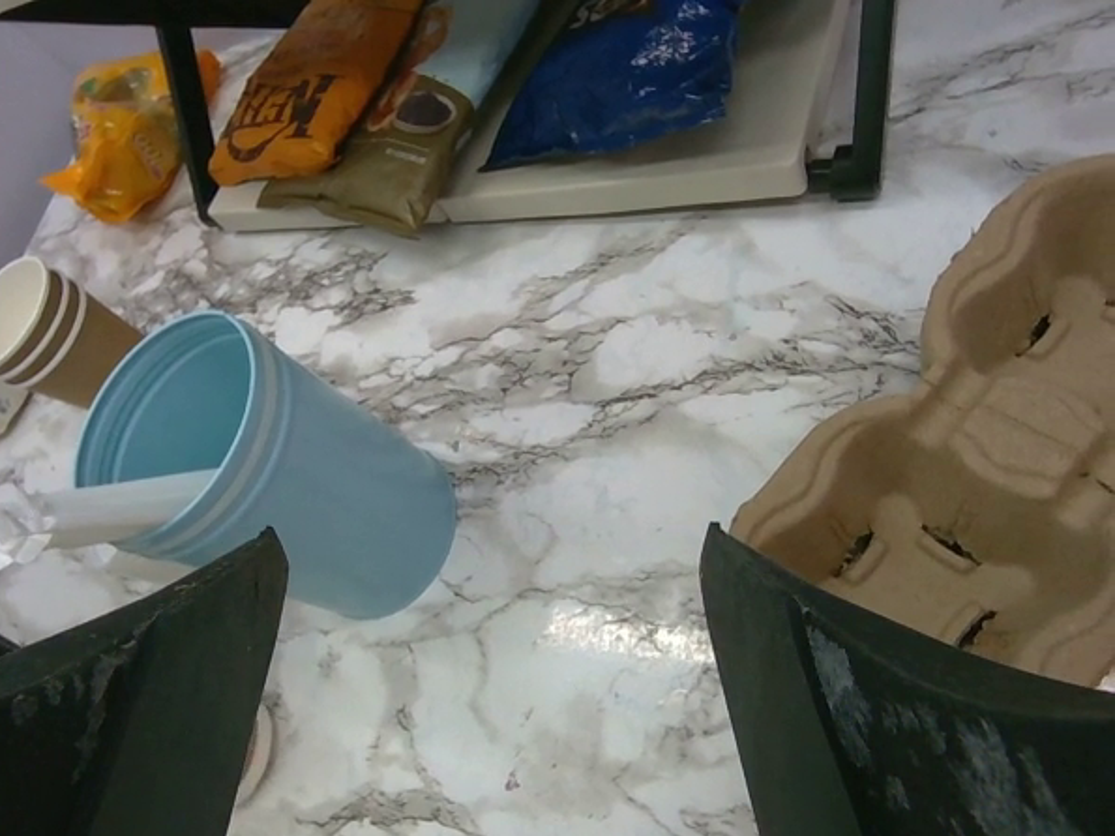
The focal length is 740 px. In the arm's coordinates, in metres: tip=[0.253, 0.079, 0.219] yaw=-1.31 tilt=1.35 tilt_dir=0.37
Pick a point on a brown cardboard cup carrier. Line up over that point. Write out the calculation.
Brown cardboard cup carrier: at (984, 469)
Where the gripper would land: (716, 688)
Offset right in the picture ≈ 0.109 m
Offset up in the picture ≈ 0.048 m
Picture right, in the arm's axes = (cos(yaw), sin(yaw)) = (cos(-1.31), sin(-1.31)) = (0.258, -0.966)
Picture up, in the arm's axes = (-sin(yaw), cos(yaw)) = (0.966, 0.258)
Move = offset right × picture right + offset up × picture up = 0.109 × (0.258, -0.966) + 0.048 × (0.966, 0.258) = (0.074, -0.093) m
New position = tip + move = (0.253, 0.079) + (0.074, -0.093) = (0.327, -0.014) m
Distance to move = √(0.074² + (-0.093)²) = 0.119 m
Already lined up (within 0.02 m)? 0.119 ≥ 0.02, so no
